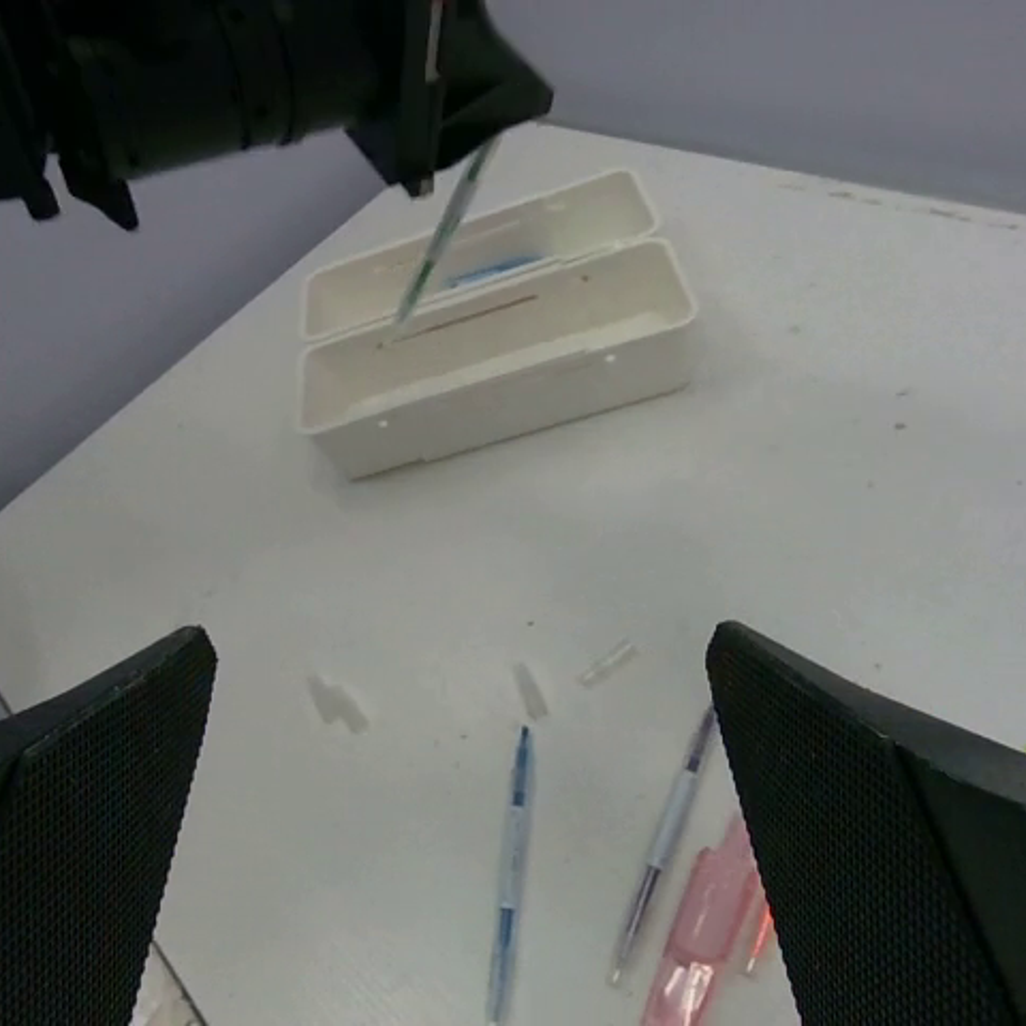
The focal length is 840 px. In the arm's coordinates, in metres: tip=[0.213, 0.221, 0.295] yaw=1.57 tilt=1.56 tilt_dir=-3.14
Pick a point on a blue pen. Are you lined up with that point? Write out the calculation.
Blue pen: at (520, 802)
Spot straight below the gripper: (672, 964)
Gap right in the picture: about -0.064 m
Gap up in the picture: about 0.078 m
Picture right, in the arm's axes = (cos(yaw), sin(yaw)) = (cos(1.57), sin(1.57)) = (0.001, 1.000)
Picture up, in the arm's axes = (-sin(yaw), cos(yaw)) = (-1.000, 0.001)
Move = gap right * picture right + gap up * picture up = -0.064 * (0.001, 1.000) + 0.078 * (-1.000, 0.001) = (-0.078, -0.064) m
New position = tip + move = (0.213, 0.221) + (-0.078, -0.064) = (0.135, 0.157) m
Length of the move = sqrt((-0.078)^2 + (-0.064)^2) = 0.101 m
Lined up (within 0.02 m)? 0.101 >= 0.02, so no
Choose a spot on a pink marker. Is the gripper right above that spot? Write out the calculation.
Pink marker: at (723, 881)
Spot straight below the gripper: (672, 964)
Gap right in the picture: about 0.027 m
Gap up in the picture: about 0.032 m
Picture right, in the arm's axes = (cos(yaw), sin(yaw)) = (cos(1.57), sin(1.57)) = (0.001, 1.000)
Picture up, in the arm's axes = (-sin(yaw), cos(yaw)) = (-1.000, 0.001)
Move = gap right * picture right + gap up * picture up = 0.027 * (0.001, 1.000) + 0.032 * (-1.000, 0.001) = (-0.032, 0.027) m
New position = tip + move = (0.213, 0.221) + (-0.032, 0.027) = (0.181, 0.248) m
Length of the move = sqrt((-0.032)^2 + 0.027^2) = 0.042 m
Lined up (within 0.02 m)? 0.042 >= 0.02, so no
